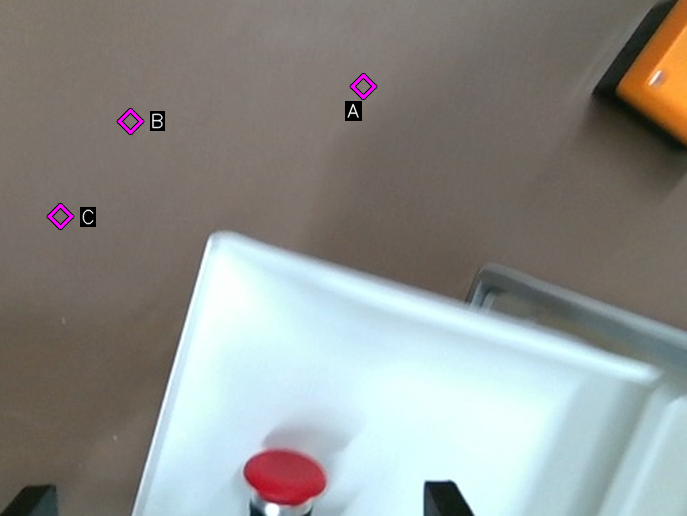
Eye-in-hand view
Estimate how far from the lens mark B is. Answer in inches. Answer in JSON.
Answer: {"value_in": 16.1}
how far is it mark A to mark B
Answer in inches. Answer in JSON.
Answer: {"value_in": 6.3}
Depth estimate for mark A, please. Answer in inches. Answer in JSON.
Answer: {"value_in": 16.7}
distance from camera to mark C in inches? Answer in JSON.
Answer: {"value_in": 16.3}
